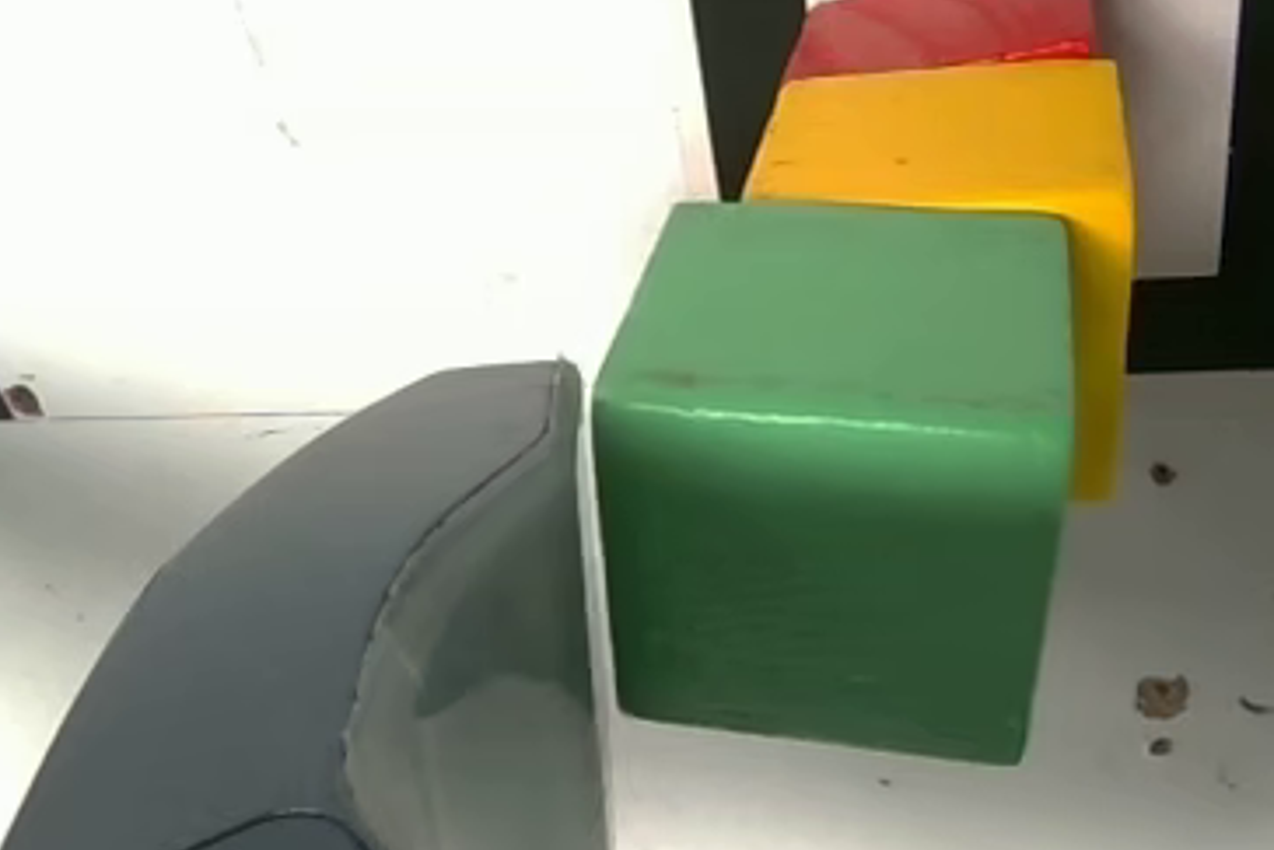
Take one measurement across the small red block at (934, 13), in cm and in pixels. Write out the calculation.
Real span ≈ 3.9 cm
Opposite edges: (806, 23), (1088, 2)
Span in the image = √((1088 - 806)² + (23 - 2)²) = 283 px
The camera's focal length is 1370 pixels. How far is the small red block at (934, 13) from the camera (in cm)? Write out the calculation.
Depth = focal length × real span / span in the image = 1370 × 3.9 / 283 = 18.9 cm
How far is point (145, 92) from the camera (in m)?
0.25
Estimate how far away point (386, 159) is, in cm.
24.5
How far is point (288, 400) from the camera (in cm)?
28.7
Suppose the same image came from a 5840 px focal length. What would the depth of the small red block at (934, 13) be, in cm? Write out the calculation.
Depth = focal length × real span / span in the image = 5840 × 3.9 / 283 = 80.5 cm
